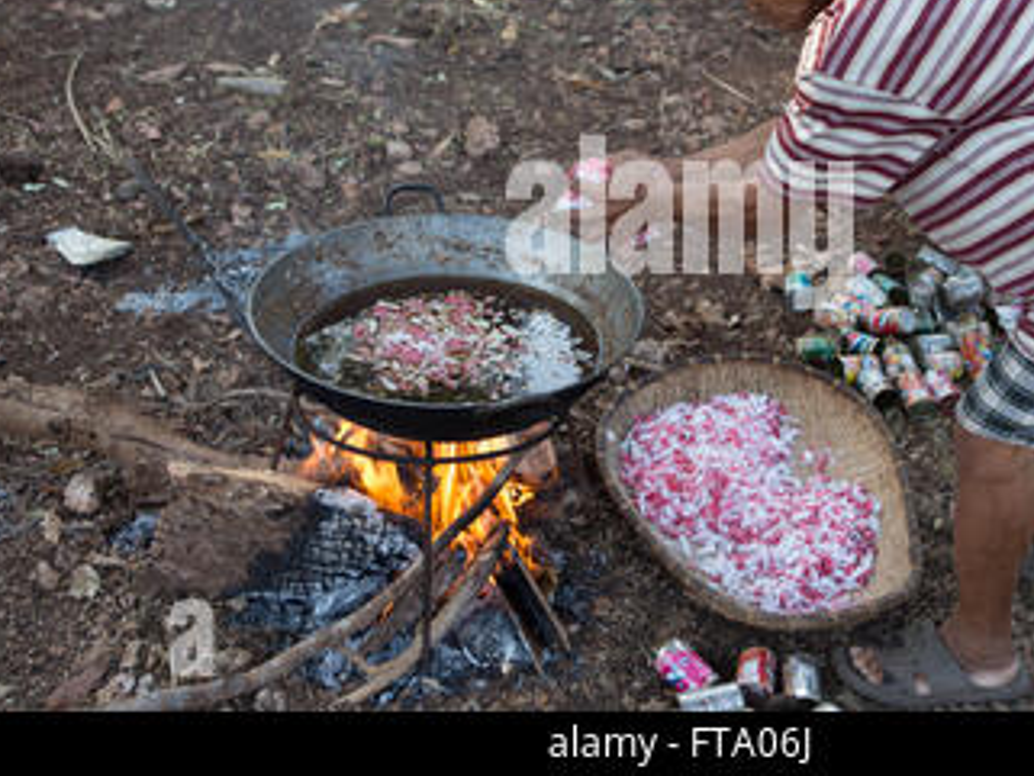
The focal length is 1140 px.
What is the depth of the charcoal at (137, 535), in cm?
312.9
